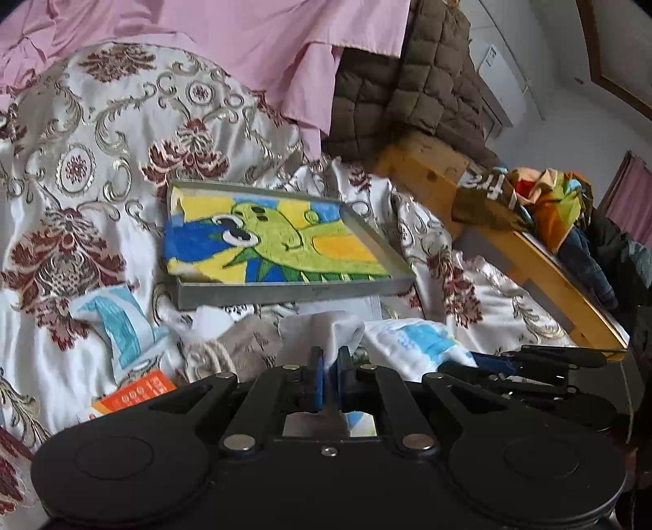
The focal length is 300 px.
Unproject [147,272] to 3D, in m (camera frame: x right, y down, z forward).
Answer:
(-0.206, -0.010, 0.301)

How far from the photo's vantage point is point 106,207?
32.8cm

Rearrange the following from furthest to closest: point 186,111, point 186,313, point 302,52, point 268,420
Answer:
point 302,52 → point 186,111 → point 186,313 → point 268,420

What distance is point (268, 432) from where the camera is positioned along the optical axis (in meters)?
0.063

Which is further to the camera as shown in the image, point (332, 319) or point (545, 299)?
point (545, 299)

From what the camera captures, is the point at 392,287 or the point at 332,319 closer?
the point at 332,319

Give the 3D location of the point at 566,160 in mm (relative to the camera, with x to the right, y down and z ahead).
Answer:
(2131, -1088, 1968)

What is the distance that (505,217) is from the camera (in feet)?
1.826

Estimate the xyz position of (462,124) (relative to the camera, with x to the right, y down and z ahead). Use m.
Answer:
(0.416, -0.491, 0.802)

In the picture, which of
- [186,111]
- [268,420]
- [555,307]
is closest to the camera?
[268,420]

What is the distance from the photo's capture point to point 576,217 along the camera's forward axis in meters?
0.474

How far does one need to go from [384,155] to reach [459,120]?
299 millimetres

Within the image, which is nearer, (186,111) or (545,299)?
(186,111)

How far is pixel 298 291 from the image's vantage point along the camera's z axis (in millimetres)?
356

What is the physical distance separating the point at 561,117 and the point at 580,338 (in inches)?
112.45

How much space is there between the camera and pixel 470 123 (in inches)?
32.32

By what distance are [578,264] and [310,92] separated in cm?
72.7

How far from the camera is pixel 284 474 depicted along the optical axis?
0.051 metres

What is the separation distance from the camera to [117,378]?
18.5 cm

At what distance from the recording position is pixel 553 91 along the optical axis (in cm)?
191.7

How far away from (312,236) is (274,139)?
0.795ft

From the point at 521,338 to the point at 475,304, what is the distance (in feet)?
0.326

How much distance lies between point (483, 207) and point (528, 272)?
169 mm
